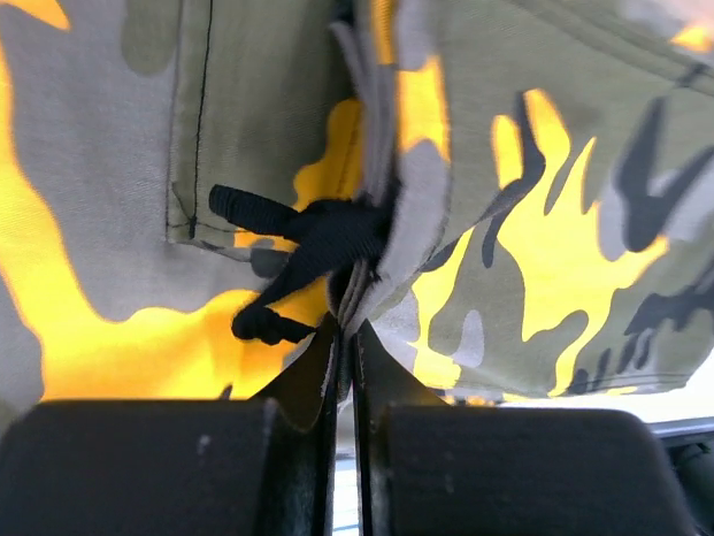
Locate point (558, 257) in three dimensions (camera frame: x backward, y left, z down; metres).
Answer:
(-0.208, -0.093, -0.005)

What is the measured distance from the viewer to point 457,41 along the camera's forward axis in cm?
13.9

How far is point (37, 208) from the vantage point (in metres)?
0.125

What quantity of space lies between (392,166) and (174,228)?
0.072 m

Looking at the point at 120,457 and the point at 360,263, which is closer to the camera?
the point at 120,457

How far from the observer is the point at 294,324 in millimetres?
160

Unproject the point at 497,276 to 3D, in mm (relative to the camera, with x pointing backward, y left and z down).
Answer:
(-199, -62, 4)

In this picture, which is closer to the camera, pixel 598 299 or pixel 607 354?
pixel 598 299

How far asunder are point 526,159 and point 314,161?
82 millimetres

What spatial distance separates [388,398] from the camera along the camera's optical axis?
8.1 centimetres

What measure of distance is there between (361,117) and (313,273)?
5.4 centimetres

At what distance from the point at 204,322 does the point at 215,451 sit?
5.57 inches

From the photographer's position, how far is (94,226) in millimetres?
134

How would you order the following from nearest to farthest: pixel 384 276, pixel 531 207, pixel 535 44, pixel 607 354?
1. pixel 384 276
2. pixel 535 44
3. pixel 531 207
4. pixel 607 354

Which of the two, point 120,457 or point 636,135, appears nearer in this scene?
point 120,457

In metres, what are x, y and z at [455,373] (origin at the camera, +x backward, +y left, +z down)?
(-0.218, -0.048, 0.051)

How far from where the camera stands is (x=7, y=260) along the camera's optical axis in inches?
5.04

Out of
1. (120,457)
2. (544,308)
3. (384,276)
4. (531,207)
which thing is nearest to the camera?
(120,457)

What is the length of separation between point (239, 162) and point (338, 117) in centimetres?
3.4

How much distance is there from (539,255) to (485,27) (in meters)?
0.103

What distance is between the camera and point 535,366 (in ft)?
0.803

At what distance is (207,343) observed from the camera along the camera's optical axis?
6.71 inches

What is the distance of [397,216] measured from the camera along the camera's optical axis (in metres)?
0.124
